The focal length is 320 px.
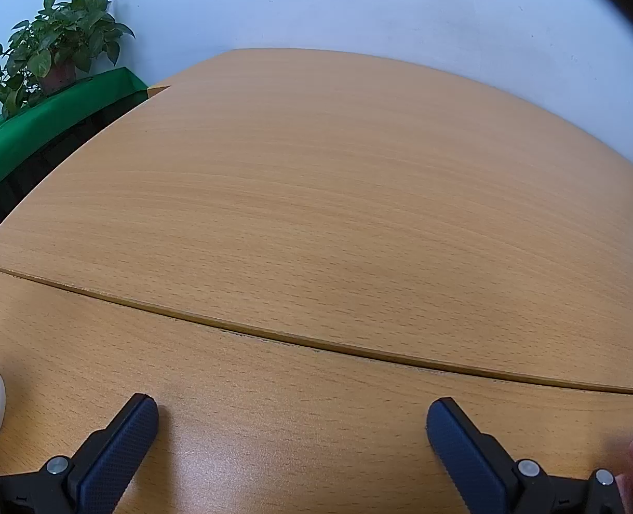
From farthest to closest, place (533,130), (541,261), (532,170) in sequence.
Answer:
(533,130)
(532,170)
(541,261)

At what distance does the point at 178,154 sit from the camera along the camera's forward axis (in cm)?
23.2

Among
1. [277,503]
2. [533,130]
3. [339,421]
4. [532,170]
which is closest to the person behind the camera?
[277,503]

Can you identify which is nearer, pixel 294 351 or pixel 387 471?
pixel 387 471

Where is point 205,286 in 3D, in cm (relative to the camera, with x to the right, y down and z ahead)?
(-5.1, 1.3, 14.1)

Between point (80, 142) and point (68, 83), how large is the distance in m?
0.192

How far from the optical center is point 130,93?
2.456 feet

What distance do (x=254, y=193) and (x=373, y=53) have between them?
68.0cm

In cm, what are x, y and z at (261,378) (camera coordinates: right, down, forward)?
(-2.0, 4.5, 11.2)

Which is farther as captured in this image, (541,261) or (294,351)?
(541,261)

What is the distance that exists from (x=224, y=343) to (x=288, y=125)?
0.717 ft

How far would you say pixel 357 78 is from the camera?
43.6cm

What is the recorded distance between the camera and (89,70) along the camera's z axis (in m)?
0.606

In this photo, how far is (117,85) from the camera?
0.687m

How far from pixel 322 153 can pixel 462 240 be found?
121mm

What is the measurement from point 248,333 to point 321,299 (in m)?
0.035

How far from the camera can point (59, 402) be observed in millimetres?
93

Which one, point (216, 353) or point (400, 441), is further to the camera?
point (216, 353)

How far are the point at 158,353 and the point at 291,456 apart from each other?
6.8 centimetres

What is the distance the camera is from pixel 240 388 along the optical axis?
109 millimetres

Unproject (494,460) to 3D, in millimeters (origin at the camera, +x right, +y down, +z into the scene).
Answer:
(48, 50, 61)

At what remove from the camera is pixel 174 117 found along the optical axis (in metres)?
0.299

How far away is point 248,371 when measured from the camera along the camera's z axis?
0.374ft
